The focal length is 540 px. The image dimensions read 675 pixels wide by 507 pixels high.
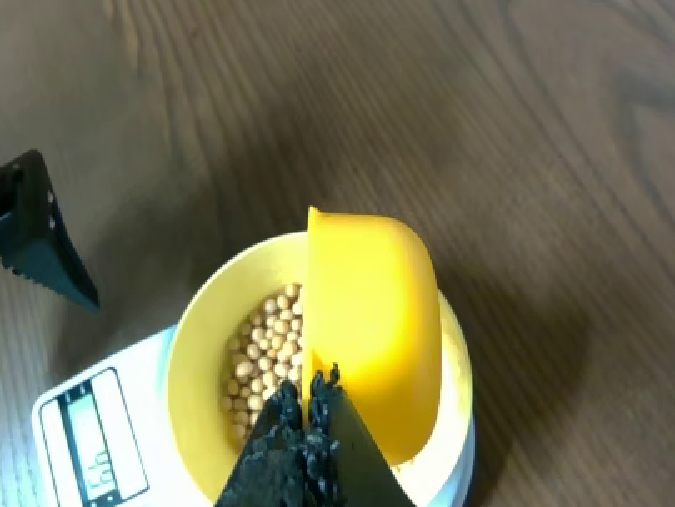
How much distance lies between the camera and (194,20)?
391 millimetres

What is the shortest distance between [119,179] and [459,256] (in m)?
0.226

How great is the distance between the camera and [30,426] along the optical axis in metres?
0.307

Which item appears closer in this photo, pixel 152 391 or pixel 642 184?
pixel 152 391

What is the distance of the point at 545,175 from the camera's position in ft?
1.018

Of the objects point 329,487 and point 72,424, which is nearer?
point 329,487

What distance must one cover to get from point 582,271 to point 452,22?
17.9 centimetres

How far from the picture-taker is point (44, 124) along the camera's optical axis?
15.06 inches

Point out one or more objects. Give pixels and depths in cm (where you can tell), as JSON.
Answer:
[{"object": "pale yellow bowl", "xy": [209, 346], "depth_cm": 23.9}, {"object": "yellow scoop", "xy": [374, 329]}]

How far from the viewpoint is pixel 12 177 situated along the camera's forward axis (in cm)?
21.3

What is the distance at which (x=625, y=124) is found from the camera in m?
0.313

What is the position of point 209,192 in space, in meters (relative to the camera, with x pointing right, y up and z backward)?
(-0.082, 0.039, -0.340)

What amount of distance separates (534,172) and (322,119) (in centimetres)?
13.0

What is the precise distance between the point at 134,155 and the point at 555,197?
0.266 metres

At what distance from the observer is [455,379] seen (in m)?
0.202

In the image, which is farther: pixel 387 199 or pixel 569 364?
pixel 387 199

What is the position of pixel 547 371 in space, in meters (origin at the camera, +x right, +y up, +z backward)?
(0.103, -0.058, -0.277)

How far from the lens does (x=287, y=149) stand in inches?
13.46
